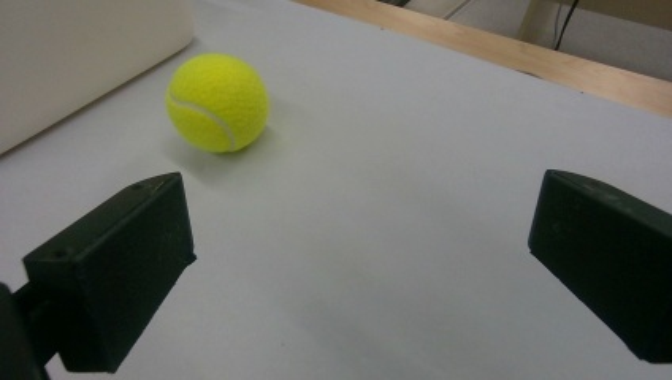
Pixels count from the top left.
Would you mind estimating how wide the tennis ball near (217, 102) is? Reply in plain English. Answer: The tennis ball near (217, 102) is roughly 63 mm across.
